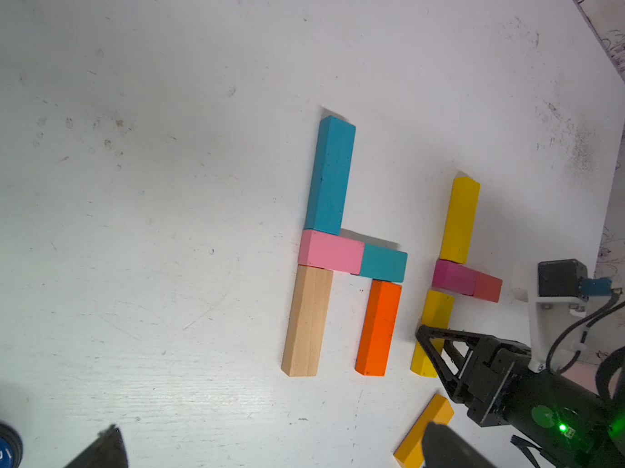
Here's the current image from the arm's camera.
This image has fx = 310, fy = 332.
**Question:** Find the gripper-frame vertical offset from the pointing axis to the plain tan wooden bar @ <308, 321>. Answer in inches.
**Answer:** 2.7 inches down

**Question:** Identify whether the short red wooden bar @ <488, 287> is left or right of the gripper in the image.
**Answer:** right

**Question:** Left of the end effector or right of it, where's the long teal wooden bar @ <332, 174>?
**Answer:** right

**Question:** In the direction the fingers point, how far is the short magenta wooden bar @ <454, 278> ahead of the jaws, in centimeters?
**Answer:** around 24.4 centimeters

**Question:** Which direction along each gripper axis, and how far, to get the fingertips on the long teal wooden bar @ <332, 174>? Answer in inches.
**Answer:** 1.7 inches right; 1.5 inches up; 7.9 inches forward

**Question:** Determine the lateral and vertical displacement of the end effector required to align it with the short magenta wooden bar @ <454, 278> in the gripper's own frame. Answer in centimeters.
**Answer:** 20.0 centimeters right; 7.8 centimeters down

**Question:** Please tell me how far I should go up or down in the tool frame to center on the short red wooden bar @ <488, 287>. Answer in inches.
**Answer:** 4.1 inches down

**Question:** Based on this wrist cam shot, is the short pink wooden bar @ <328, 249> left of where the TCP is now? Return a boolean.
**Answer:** false

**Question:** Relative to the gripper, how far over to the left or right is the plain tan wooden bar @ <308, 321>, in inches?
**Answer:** 1.0 inches right

